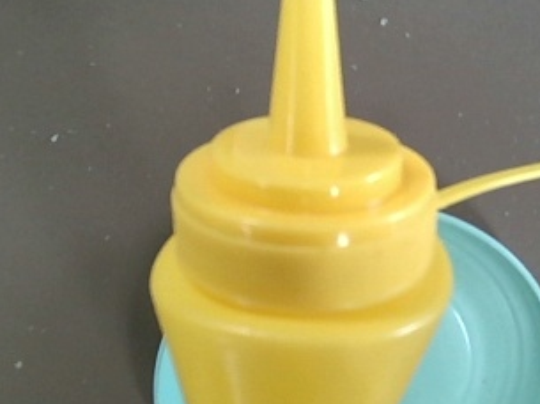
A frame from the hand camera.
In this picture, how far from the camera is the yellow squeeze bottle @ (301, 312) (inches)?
3.3
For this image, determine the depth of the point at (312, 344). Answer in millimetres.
84
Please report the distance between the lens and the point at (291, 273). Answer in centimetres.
8.3
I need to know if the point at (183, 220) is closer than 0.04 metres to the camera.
no
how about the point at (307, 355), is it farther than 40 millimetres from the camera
yes
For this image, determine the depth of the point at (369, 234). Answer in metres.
0.084
